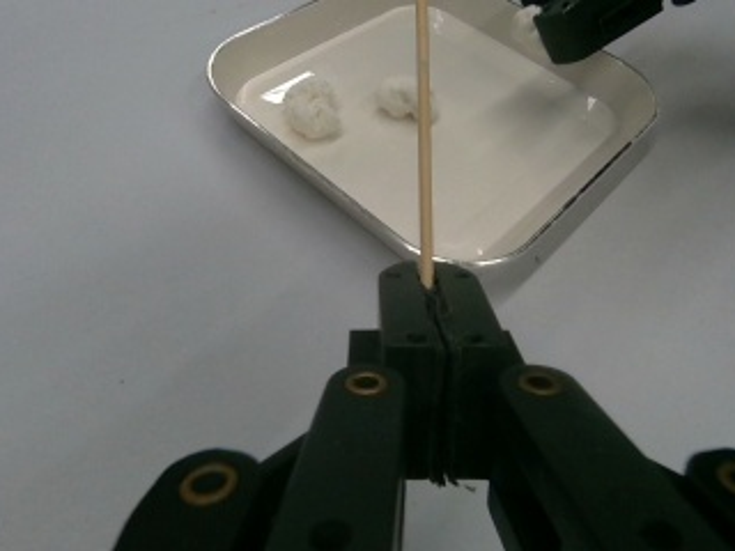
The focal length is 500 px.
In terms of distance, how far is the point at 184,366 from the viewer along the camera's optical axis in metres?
0.149

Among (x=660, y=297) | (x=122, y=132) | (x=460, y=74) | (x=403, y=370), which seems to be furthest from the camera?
(x=460, y=74)

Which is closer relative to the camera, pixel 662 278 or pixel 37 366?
pixel 37 366

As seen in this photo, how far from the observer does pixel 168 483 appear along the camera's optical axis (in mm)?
57

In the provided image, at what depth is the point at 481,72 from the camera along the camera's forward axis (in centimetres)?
23.7

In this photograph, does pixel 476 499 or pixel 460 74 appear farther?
pixel 460 74

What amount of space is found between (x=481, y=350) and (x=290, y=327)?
0.093 m

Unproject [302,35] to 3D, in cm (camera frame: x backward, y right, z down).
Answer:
(-23.0, -3.0, -11.1)

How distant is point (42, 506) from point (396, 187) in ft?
0.483

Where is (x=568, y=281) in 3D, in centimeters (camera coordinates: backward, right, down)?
(-17.7, 7.2, 0.2)

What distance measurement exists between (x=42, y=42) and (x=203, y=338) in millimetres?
177

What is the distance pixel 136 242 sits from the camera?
6.80 inches

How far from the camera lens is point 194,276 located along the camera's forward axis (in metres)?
0.167

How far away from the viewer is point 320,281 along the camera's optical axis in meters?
0.169

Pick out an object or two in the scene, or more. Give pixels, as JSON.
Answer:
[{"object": "thin wooden skewer", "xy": [421, 138]}, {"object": "tray", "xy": [527, 242]}]

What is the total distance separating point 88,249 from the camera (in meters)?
0.170

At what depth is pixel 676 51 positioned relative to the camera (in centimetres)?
26.5

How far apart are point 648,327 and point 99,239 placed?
0.626ft
